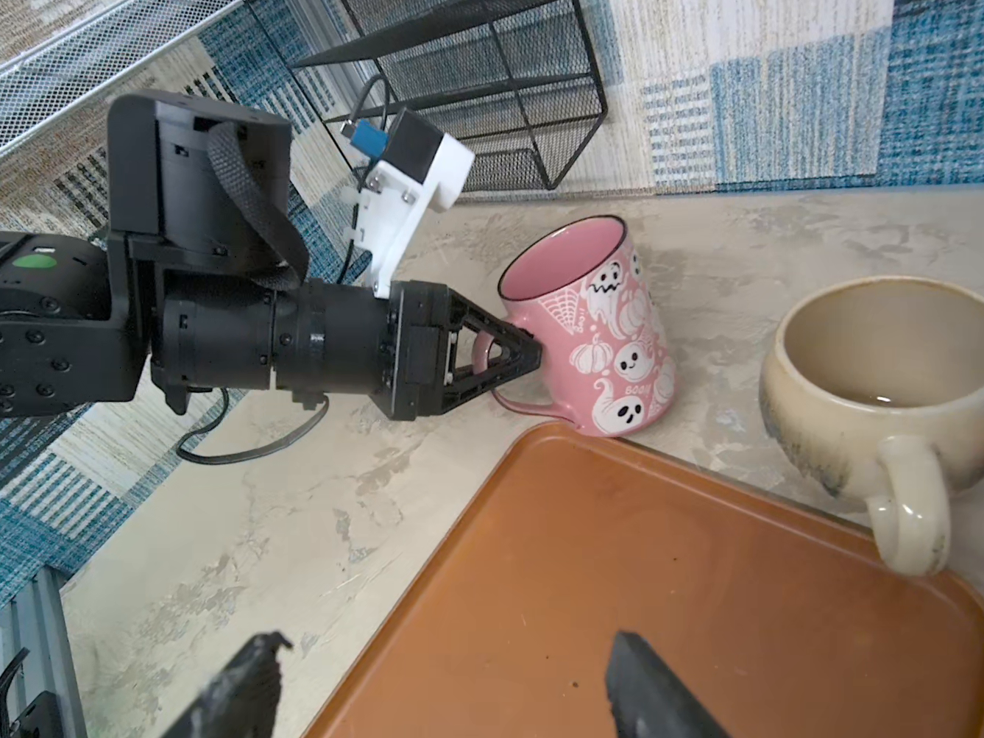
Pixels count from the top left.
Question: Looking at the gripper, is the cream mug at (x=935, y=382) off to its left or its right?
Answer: right

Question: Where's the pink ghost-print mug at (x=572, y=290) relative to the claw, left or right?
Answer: right

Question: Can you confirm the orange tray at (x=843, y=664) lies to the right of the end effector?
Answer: yes

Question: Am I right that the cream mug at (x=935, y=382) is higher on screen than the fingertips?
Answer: yes

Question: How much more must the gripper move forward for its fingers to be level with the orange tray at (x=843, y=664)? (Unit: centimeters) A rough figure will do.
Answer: 9 cm

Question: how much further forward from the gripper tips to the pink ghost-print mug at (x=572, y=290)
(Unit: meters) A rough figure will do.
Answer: 0.21 m

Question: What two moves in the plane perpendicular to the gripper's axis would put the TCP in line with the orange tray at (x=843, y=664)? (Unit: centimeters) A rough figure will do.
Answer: 19 cm right, 12 cm down

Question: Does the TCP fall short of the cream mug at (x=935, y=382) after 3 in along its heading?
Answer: yes

